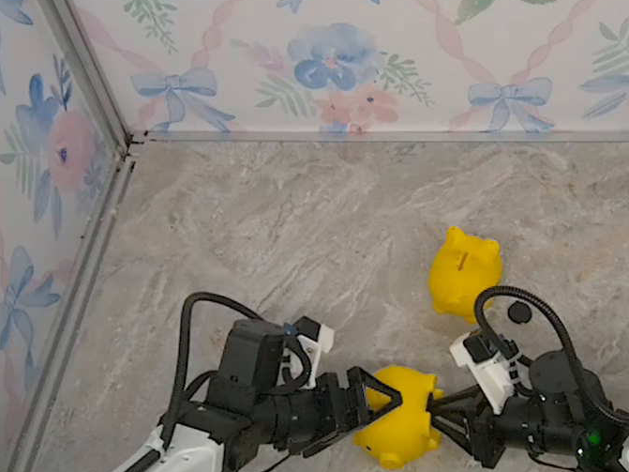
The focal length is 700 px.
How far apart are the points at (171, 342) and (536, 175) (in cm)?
63.5
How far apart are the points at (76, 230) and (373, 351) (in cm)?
55.2
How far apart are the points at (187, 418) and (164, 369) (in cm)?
33.9
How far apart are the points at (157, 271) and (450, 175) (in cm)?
49.2
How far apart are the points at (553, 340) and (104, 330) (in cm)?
63.8
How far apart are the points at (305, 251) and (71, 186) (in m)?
0.394
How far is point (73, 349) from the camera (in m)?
1.000
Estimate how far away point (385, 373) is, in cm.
86.8
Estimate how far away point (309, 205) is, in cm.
113.9
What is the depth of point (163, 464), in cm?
56.2
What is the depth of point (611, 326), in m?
1.005
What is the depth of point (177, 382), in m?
0.635
